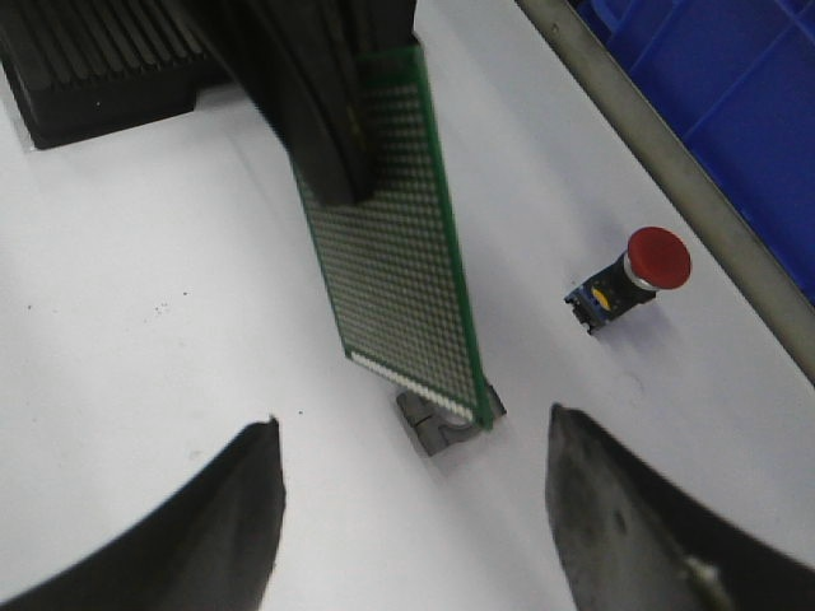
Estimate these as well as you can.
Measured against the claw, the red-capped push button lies right.
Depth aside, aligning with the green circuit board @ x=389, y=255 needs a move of 1cm to the left and 3cm up.
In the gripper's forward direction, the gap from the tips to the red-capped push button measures 24cm.
